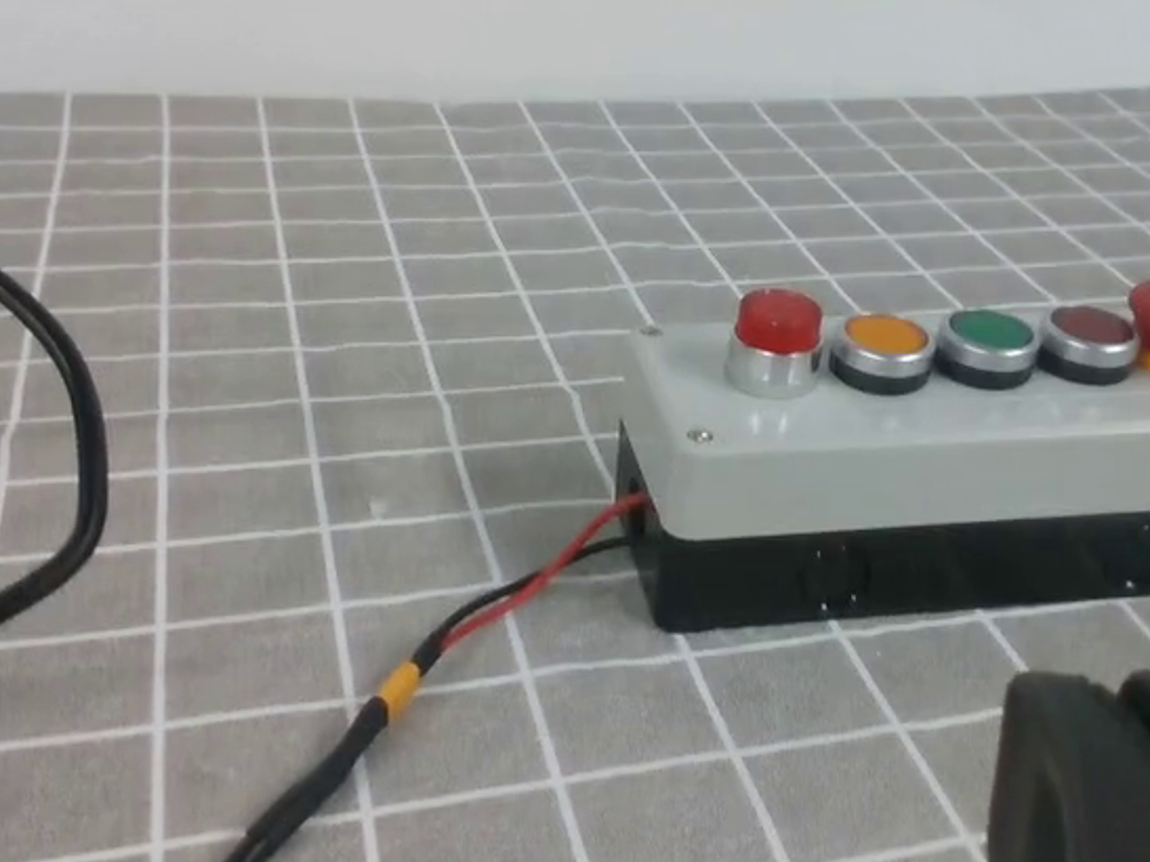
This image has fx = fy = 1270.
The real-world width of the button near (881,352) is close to 2.8 centimeters.
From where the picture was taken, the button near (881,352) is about 36.4 centimeters away.
